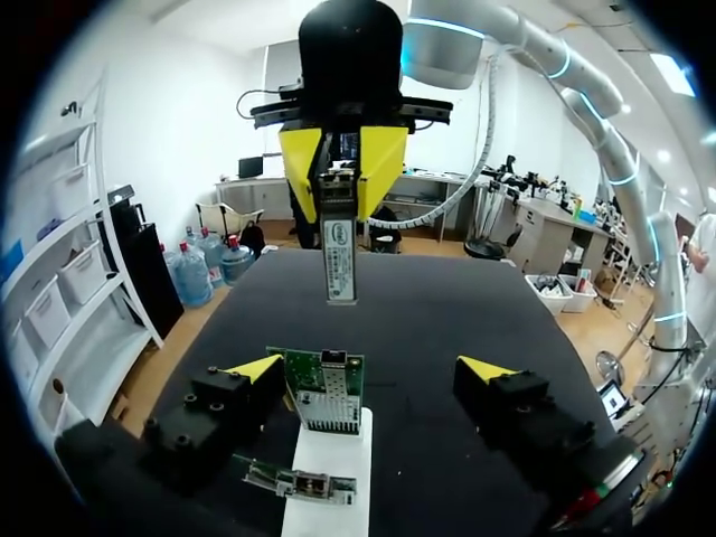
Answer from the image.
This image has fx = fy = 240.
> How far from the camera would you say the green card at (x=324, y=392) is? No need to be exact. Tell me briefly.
160 mm from the camera.
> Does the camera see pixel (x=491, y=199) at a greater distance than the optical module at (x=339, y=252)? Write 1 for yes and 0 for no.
1
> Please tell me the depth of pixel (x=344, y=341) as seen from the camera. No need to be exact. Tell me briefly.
Approximately 346 mm.
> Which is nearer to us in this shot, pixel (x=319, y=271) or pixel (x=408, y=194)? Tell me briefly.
Going with pixel (x=319, y=271).
